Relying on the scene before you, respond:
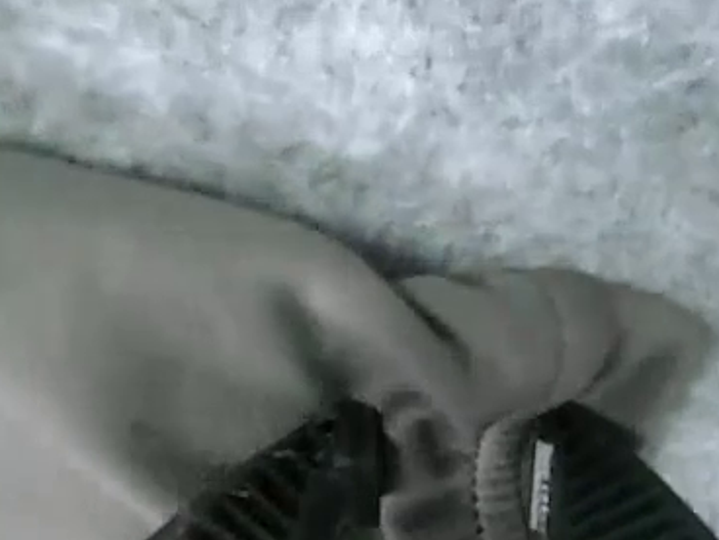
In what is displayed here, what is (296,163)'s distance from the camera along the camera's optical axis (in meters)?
0.106

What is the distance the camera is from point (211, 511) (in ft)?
0.349

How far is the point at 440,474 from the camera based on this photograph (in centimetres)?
12.2

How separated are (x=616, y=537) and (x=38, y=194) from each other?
8.0 cm

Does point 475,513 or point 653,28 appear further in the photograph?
point 475,513

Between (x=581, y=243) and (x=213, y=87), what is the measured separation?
0.046m

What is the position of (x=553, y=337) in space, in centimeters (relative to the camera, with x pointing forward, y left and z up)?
(10.7, -2.4, -0.8)

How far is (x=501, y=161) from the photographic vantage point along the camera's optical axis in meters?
0.101

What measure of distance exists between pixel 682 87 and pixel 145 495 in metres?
0.090

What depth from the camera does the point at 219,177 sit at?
0.360 ft

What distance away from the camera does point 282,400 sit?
12.2 cm

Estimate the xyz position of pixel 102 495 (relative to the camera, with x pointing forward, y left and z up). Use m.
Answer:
(0.129, 0.037, -0.032)

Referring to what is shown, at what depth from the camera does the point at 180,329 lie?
11.7cm

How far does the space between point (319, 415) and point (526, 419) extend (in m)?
0.028

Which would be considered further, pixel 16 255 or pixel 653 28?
pixel 16 255

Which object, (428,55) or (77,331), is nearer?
(428,55)

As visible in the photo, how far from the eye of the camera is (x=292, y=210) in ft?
0.358
